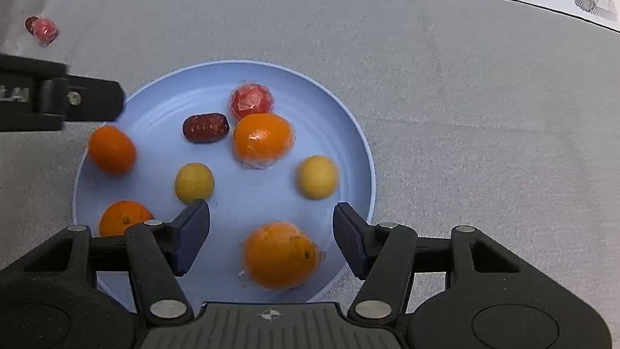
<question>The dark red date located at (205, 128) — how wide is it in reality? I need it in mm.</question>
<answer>It measures about 21 mm.</answer>
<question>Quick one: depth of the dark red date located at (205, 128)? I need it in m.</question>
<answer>The camera is 0.242 m from the dark red date located at (205, 128).</answer>
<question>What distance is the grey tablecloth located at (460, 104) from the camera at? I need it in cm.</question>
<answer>The depth is 26.2 cm.</answer>
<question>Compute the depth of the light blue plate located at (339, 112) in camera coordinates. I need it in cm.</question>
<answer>I'd estimate 23.8 cm.</answer>
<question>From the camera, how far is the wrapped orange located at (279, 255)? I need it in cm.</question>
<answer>16.9 cm or so.</answer>
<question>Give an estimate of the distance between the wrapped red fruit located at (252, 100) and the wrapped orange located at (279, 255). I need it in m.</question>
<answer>They're about 0.111 m apart.</answer>
